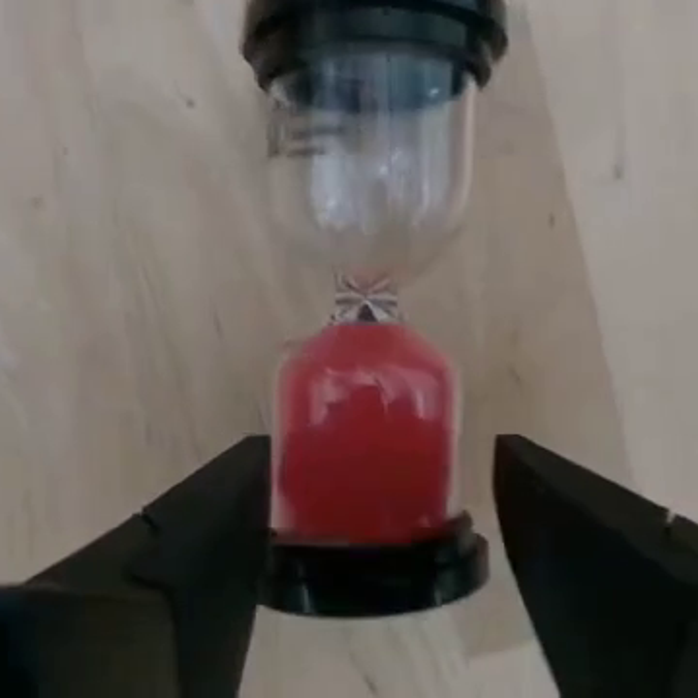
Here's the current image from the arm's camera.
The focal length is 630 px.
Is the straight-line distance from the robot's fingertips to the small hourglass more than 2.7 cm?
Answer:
Yes
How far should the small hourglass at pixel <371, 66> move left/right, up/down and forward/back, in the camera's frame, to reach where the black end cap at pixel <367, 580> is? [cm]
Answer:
0.1 cm left, 7.4 cm down and 0.4 cm back
